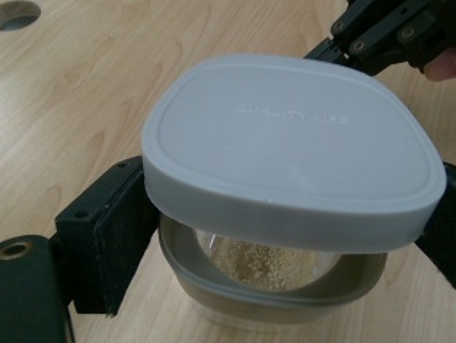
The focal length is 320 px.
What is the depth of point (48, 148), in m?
0.228
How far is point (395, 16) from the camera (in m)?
0.144
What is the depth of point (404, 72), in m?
0.291
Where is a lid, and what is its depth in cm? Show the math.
Position in the image: (292, 161)
Edges: (143, 135), (443, 170)
Size in the image = sqrt((443 - 143)^2 + (170 - 135)^2) = 302 px
True size: about 7.1 cm
Distance from the camera = focal length * true size / size in the image = 320 * 7.1 / 302 = 7.5 cm
